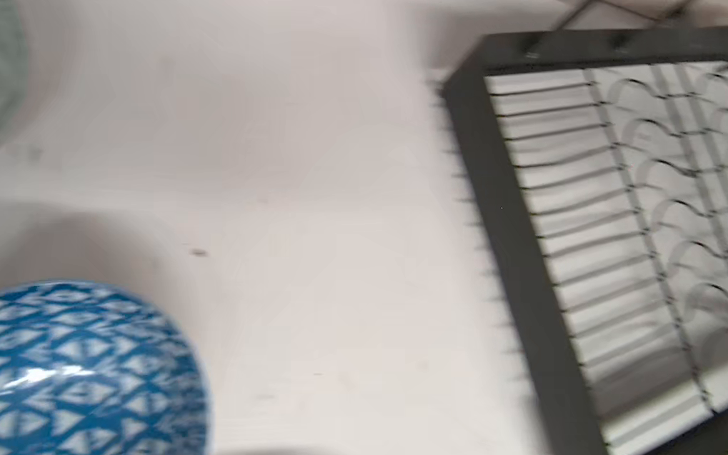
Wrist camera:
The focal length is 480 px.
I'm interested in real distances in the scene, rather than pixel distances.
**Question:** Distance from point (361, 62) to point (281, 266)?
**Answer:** 15.6 centimeters

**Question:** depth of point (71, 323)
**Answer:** 22.4 centimeters

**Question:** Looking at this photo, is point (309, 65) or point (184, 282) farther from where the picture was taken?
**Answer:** point (309, 65)

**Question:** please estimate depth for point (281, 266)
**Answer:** 29.5 centimeters

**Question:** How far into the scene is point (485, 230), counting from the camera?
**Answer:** 34.1 centimeters

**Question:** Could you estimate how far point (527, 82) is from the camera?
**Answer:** 38.4 centimeters

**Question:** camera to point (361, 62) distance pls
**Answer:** 35.6 centimeters

